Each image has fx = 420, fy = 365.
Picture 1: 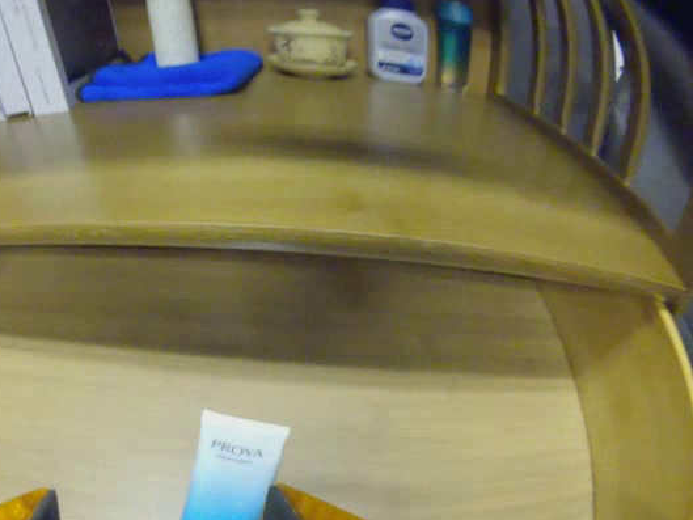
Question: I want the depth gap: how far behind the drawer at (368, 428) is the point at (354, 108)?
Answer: 8.2 centimetres.

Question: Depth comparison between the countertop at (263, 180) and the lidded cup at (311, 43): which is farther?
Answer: The lidded cup.

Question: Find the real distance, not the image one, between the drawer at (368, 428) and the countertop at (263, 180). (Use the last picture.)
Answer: 15.7 centimetres.

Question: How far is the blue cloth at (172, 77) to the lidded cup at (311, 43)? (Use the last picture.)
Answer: 13.4 centimetres.

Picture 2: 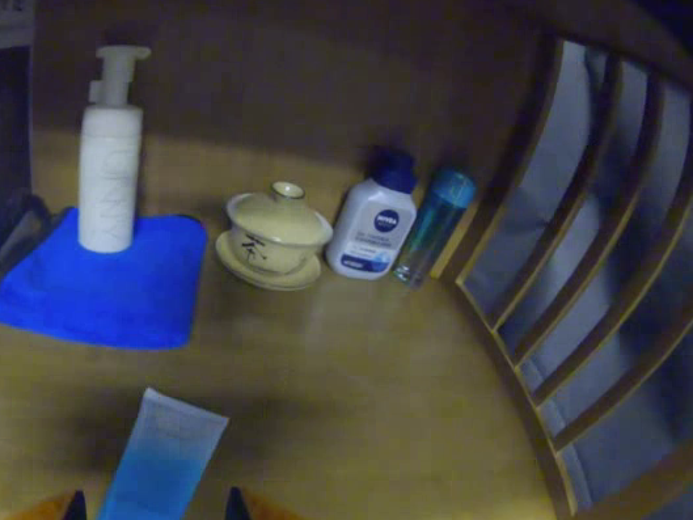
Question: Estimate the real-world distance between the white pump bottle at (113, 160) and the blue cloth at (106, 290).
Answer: 10.4 centimetres.

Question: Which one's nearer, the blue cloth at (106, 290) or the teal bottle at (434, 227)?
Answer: The blue cloth.

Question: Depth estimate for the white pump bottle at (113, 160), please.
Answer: 24.9 centimetres.

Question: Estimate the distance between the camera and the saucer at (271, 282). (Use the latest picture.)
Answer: 31.2 centimetres.

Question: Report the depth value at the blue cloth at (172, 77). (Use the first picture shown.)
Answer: 29.6 centimetres.

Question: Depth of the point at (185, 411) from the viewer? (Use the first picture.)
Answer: 20.3 centimetres.

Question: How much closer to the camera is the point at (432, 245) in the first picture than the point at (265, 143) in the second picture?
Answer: 15.6 centimetres.

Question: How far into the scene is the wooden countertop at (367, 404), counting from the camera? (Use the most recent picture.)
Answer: 25.6 centimetres.

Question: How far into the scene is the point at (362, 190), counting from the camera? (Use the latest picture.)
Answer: 35.0 centimetres.

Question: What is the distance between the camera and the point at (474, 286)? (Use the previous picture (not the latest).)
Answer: 33.0 centimetres.

